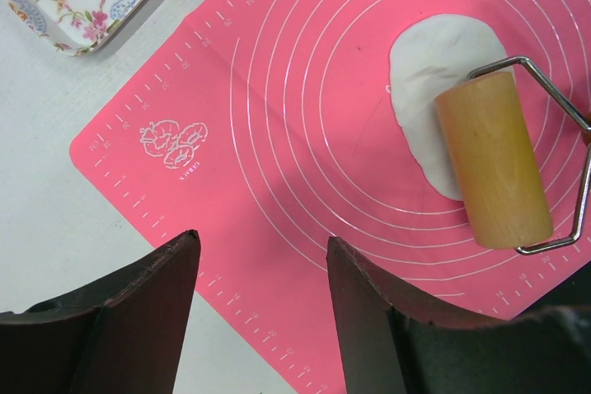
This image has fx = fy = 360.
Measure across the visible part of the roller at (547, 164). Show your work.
Actual size: about 12.7 cm
Edges: (515, 56), (571, 243)
Apparent size = sqrt((571 - 515)^2 + (243 - 56)^2) = 195 px
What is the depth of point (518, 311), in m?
0.250
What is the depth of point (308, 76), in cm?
23.2
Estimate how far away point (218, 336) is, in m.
0.266
